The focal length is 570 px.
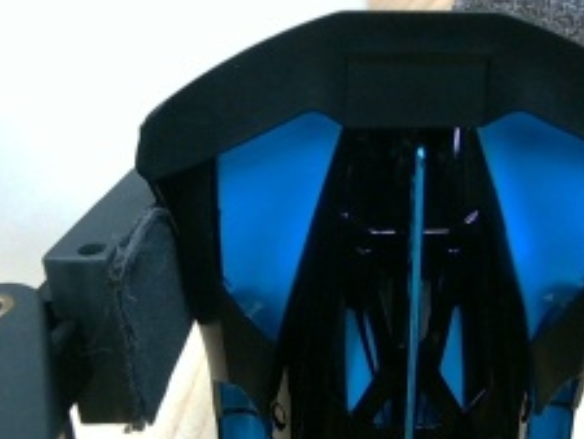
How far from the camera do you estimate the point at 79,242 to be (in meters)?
0.077

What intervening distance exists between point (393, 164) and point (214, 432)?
15.0cm

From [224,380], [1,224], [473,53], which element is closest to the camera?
[473,53]

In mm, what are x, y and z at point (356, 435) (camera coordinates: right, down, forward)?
(11, 36, 95)

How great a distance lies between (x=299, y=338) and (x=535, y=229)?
0.040 meters

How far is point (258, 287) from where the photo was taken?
89 millimetres

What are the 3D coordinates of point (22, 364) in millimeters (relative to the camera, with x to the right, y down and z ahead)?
(-29, 16, 64)

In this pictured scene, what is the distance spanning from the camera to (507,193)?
0.078 meters

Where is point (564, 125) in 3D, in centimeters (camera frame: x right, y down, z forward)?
(3.6, -1.2, 7.1)

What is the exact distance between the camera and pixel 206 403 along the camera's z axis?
20.7 centimetres

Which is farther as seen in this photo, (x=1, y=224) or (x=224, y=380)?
(x=1, y=224)

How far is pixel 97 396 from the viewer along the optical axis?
3.18 inches

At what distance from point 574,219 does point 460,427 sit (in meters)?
0.039

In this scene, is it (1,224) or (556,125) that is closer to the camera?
(556,125)

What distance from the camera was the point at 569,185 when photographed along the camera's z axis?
0.077m

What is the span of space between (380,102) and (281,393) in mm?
51

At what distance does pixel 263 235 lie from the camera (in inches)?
3.38

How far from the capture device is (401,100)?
7.2 centimetres

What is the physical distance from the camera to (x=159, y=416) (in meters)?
0.207

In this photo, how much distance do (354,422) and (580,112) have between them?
6.0 cm

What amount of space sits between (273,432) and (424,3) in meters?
0.347

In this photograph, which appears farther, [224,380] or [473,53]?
[224,380]

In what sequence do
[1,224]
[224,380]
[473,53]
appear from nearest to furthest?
1. [473,53]
2. [224,380]
3. [1,224]
